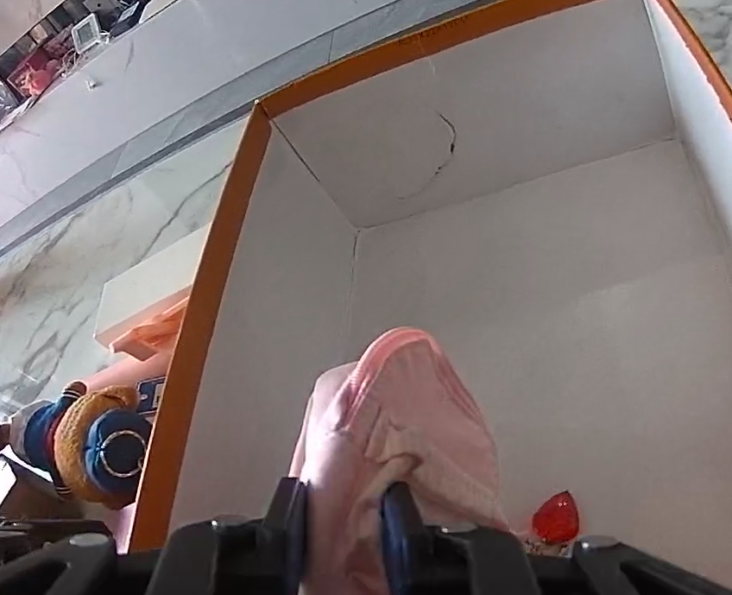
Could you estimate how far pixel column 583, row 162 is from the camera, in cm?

35

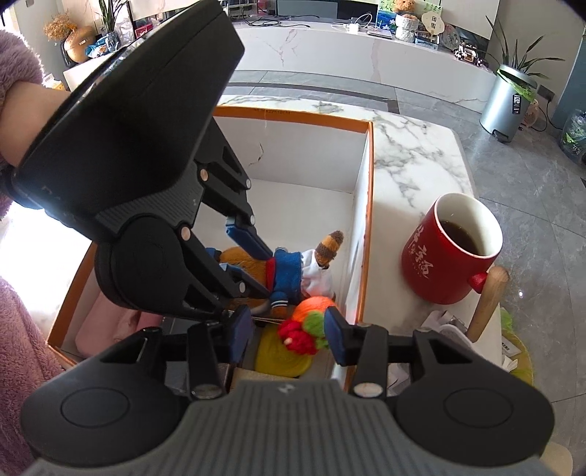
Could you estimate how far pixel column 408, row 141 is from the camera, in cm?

43

